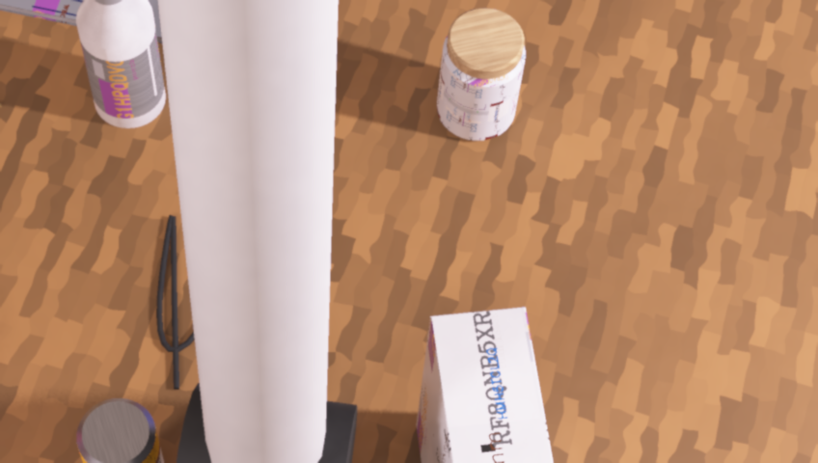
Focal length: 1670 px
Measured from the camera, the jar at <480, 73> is 131 cm away.
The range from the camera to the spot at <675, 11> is 147 cm.
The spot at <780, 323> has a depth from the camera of 133 cm.
